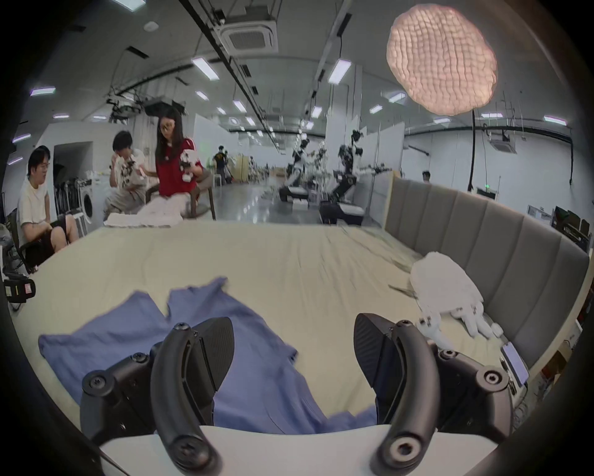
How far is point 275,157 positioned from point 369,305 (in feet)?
23.892

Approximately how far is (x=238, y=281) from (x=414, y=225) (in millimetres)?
831

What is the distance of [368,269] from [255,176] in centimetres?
688.1

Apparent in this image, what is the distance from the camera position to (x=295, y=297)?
0.439 metres

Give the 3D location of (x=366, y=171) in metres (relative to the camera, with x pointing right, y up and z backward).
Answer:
(0.990, 0.959, -2.281)

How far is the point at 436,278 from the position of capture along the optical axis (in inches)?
17.19

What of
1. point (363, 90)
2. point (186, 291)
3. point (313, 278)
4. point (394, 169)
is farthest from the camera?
point (363, 90)

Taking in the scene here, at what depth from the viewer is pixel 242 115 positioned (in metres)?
6.082

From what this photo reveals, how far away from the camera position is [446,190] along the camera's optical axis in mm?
551

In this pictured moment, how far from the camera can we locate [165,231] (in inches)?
28.62

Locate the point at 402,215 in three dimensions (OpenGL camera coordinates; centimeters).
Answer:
(58.3, 12.6, -85.8)

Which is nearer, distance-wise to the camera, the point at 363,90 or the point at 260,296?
the point at 260,296

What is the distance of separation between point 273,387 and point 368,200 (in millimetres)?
3630

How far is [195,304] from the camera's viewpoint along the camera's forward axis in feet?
1.167

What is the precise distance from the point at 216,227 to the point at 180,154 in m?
0.715

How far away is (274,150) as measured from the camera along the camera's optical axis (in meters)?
6.714

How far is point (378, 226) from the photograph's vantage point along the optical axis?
9.235 ft

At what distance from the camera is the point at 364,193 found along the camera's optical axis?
3.535 meters

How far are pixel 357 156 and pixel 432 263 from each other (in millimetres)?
2120

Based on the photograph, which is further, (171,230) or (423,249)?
(171,230)

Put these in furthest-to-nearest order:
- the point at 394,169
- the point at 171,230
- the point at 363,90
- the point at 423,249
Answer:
the point at 363,90 → the point at 394,169 → the point at 171,230 → the point at 423,249

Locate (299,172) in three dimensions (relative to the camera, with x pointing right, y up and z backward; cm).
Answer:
(5.2, 149.8, -383.0)
